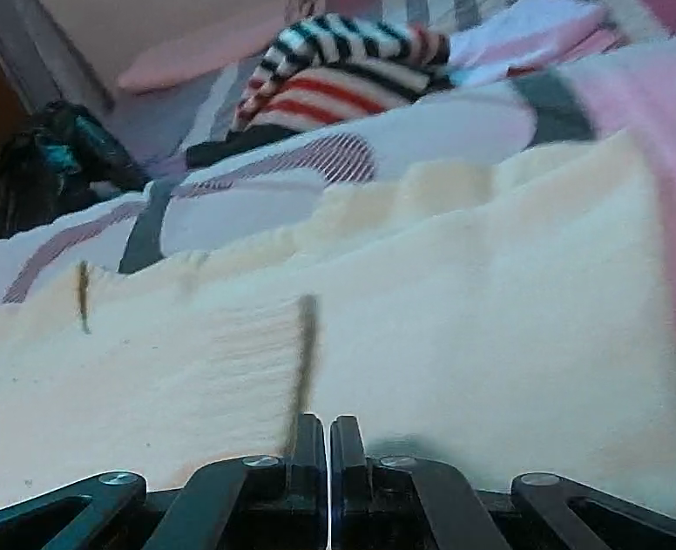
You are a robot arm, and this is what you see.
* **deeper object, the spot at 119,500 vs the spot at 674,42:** the spot at 674,42
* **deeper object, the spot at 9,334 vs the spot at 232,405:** the spot at 9,334
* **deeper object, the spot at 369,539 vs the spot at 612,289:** the spot at 612,289
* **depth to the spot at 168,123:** 1.333 m
